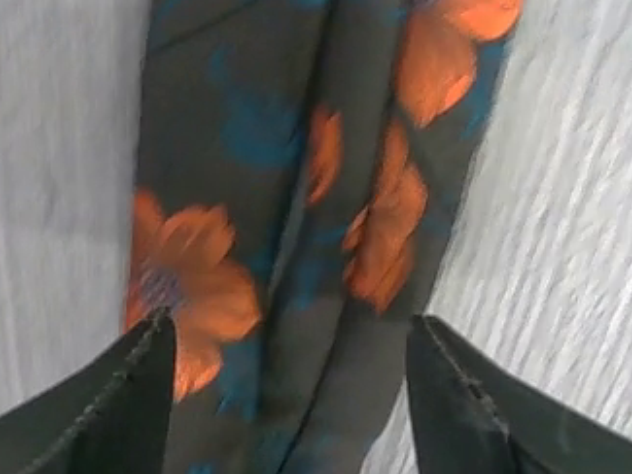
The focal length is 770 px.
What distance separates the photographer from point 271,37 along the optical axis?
136 mm

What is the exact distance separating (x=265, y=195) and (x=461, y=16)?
0.050 m

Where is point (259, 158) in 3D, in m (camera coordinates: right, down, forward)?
(-0.011, -0.015, 0.147)

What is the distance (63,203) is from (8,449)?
95 millimetres

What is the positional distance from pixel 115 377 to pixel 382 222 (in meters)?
0.067

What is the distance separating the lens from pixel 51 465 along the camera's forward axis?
0.076 meters

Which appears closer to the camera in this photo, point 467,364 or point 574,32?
point 467,364

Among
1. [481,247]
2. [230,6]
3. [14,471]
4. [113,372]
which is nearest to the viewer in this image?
[14,471]

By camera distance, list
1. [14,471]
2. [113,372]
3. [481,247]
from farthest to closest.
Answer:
[481,247] → [113,372] → [14,471]

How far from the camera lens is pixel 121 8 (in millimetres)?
144

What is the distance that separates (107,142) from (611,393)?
0.129m

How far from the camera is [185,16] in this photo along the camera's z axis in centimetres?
13.7

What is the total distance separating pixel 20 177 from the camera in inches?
6.52

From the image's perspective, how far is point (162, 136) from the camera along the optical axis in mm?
148

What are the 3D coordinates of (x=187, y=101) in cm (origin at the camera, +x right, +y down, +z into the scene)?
(-2.4, -2.6, 14.4)

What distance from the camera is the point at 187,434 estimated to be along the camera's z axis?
175 mm

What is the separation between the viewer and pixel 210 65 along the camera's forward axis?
0.140 m

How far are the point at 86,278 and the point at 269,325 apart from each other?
0.046 m

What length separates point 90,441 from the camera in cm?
8.8

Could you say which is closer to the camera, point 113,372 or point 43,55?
point 113,372

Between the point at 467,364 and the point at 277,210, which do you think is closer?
the point at 467,364

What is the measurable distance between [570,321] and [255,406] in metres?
0.073

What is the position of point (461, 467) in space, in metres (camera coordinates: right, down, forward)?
(0.019, 0.030, 0.098)
